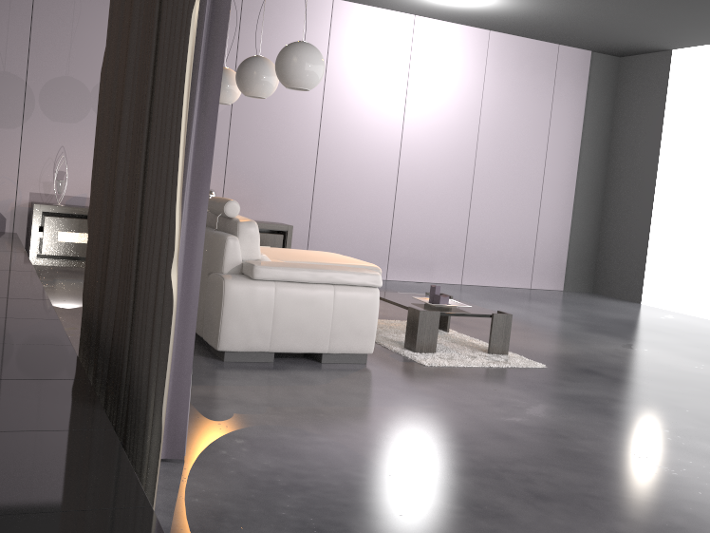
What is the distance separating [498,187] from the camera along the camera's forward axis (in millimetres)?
10061

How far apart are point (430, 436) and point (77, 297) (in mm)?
3460

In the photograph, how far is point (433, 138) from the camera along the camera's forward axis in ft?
31.5

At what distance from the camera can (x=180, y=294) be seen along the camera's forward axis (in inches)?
110

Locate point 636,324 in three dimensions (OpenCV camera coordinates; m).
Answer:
(2.67, 0.54, 8.06)

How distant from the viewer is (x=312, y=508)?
2615 mm

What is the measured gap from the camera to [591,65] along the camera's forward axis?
10431mm

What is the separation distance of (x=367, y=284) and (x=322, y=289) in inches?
10.7

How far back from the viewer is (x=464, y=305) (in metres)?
5.70

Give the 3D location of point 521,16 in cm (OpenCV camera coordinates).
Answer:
(177, -266, 887)

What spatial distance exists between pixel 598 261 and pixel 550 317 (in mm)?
3248

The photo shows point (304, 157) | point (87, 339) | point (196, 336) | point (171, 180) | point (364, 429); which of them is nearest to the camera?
point (171, 180)

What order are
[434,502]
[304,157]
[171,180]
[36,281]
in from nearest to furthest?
[171,180] → [434,502] → [36,281] → [304,157]

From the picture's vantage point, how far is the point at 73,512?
5.44ft

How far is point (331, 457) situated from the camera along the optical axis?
3.12 metres

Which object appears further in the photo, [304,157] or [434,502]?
[304,157]

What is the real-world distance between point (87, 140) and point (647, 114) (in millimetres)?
6488

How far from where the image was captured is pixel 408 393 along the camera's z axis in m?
4.25

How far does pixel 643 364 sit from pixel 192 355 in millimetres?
3975

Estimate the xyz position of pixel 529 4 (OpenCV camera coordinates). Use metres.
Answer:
(1.73, -2.61, 8.30)

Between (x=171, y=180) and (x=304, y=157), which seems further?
(x=304, y=157)

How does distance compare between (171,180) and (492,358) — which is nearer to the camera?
(171,180)

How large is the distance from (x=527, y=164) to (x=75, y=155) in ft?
17.3
